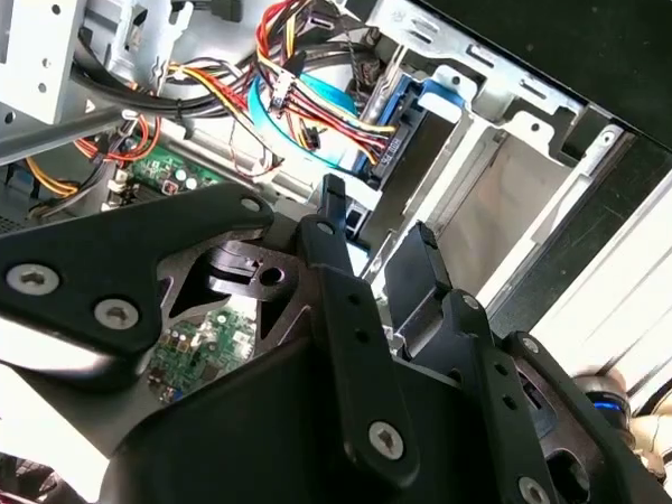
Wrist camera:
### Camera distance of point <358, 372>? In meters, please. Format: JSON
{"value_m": 0.074}

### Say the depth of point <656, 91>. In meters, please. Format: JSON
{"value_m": 0.147}

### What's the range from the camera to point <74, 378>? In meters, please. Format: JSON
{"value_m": 0.065}

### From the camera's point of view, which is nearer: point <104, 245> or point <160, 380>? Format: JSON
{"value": "point <104, 245>"}

